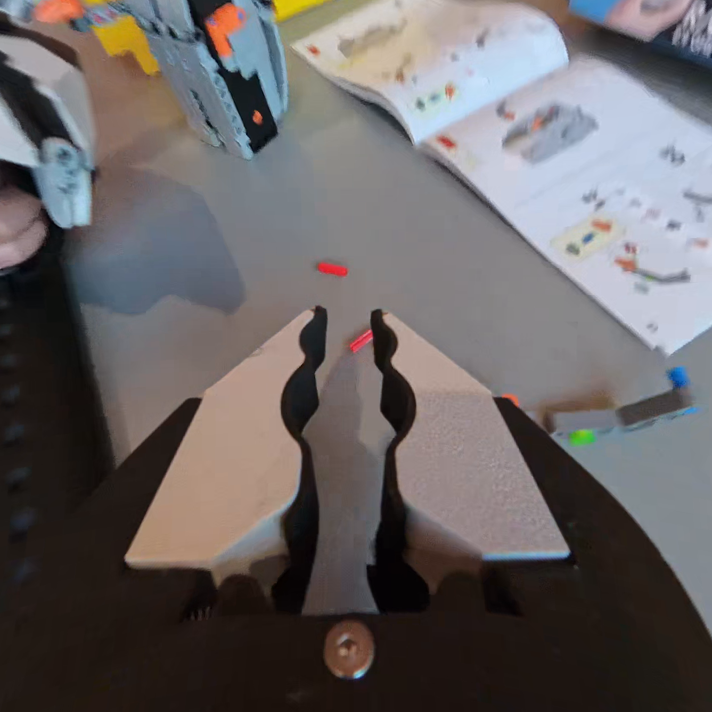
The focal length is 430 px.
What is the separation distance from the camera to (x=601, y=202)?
222 mm

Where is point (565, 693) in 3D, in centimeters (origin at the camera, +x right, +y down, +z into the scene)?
(2.3, 3.7, 4.7)

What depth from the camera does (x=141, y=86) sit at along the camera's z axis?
37.2 cm

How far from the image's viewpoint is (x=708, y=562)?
0.481 feet

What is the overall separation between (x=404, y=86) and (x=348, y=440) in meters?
0.23

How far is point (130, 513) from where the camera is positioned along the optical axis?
0.07 m

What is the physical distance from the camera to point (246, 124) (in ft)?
0.92

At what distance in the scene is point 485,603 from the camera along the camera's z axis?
64 millimetres

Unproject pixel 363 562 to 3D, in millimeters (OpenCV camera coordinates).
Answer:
(3, 78, 165)

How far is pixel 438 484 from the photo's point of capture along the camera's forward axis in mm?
75

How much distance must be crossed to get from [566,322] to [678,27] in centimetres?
19.0

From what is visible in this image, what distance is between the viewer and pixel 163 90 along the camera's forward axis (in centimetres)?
36.2

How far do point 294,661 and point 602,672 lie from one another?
35mm

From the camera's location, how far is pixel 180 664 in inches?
1.95

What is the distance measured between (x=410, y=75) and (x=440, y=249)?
0.13m

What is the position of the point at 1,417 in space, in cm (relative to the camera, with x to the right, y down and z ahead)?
(-16.4, 2.8, 20.0)
